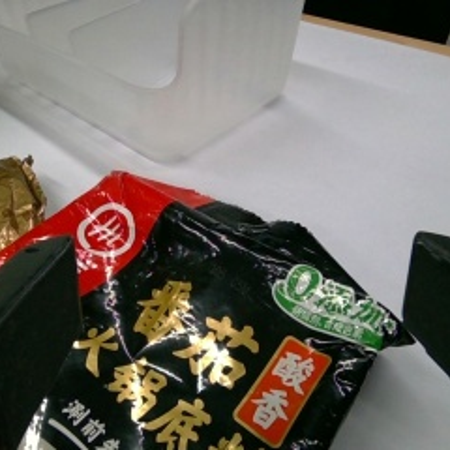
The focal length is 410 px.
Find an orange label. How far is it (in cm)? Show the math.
Pixel: (269, 409)
Edges: (259, 376), (304, 404)
Span in pixels = sqrt((304 - 259)**2 + (404 - 376)**2) = 53 px
True span ~ 1.5 cm
Depth = focal length * true span / span in pixels = 410 * 1.5 / 53 = 11.6 cm
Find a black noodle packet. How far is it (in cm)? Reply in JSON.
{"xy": [235, 336], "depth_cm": 13.7}
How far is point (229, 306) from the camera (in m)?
0.143
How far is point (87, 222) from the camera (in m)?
0.181
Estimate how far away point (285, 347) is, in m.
0.132
